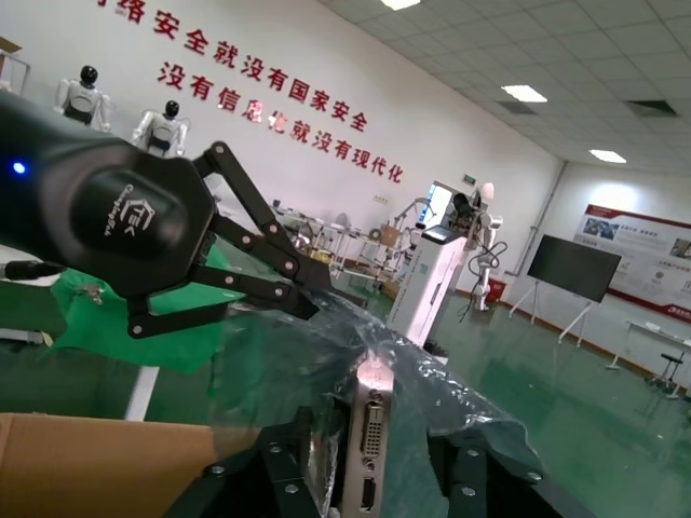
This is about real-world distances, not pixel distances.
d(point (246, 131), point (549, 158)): 507 cm.
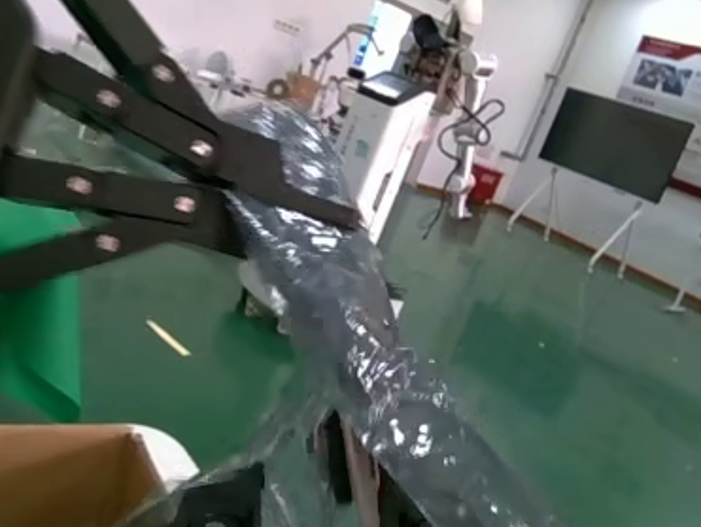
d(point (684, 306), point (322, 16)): 399 cm.
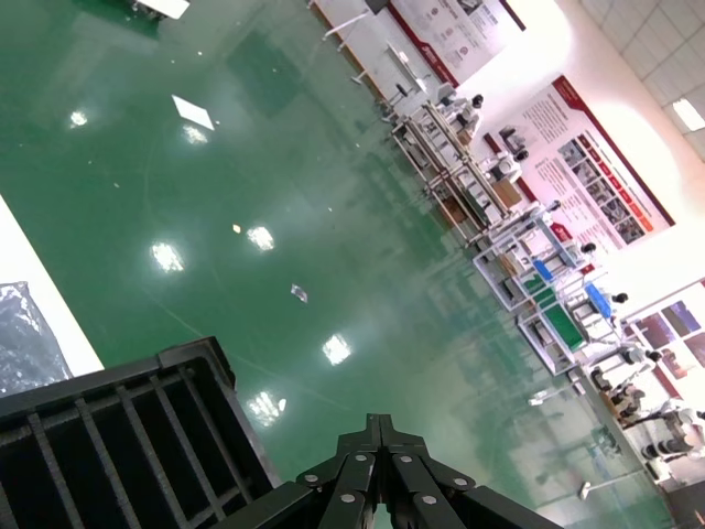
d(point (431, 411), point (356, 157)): 292 cm.
